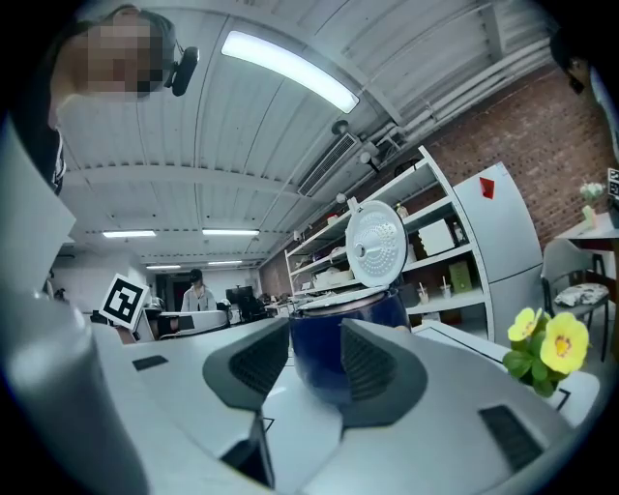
Q1. Which is closest to the camera between the point at [310, 167] and the cooker located at [317, 346]?
A1. cooker located at [317, 346]

Q2. Camera distance of the point at [333, 324]? (in m)
A2. 0.23

Q3. Which is further into the scene, the point at [294, 136] or the point at [300, 187]?
A3. point at [300, 187]

